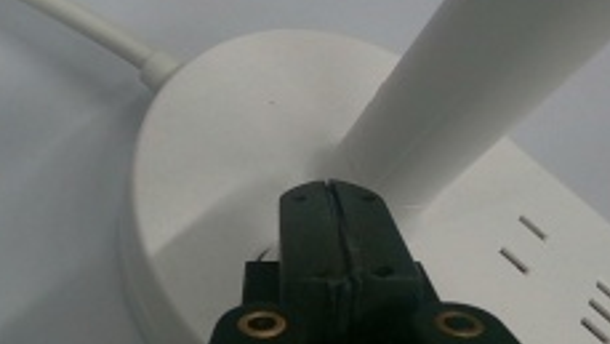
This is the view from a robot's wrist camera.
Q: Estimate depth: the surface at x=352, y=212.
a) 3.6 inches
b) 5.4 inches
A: a
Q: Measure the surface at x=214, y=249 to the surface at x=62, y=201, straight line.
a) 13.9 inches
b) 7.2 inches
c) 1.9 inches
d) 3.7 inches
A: c
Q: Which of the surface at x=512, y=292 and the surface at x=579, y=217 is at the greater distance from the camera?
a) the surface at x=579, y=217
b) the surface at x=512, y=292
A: a
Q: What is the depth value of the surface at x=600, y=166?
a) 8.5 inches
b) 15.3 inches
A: a
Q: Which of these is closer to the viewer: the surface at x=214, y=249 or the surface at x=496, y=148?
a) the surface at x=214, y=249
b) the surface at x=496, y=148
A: a
